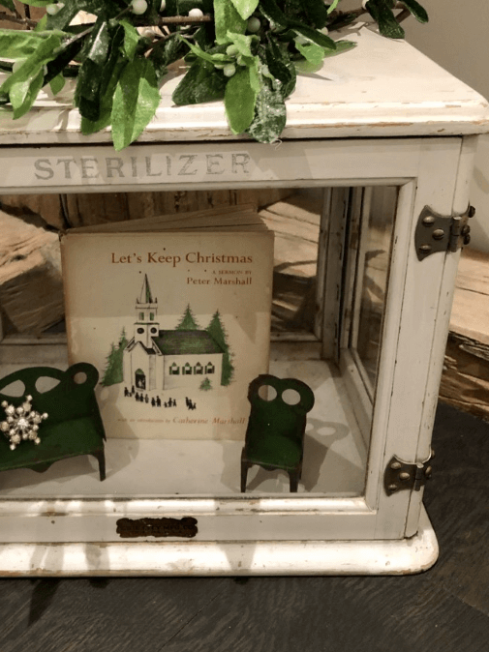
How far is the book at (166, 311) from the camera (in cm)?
78.3
